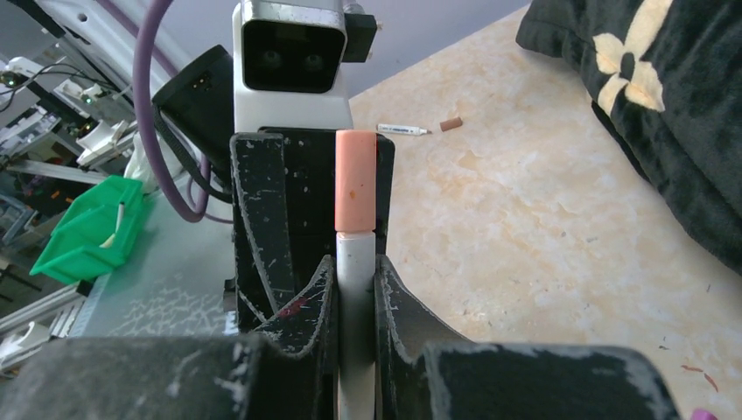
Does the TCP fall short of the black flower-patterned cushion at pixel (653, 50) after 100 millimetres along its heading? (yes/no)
Yes.

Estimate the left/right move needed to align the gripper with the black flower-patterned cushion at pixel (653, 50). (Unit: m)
Approximately 0.233 metres right.

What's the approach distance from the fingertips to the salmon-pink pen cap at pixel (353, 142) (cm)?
0.6 centimetres ahead.

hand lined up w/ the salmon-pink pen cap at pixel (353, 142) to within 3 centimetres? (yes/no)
No.

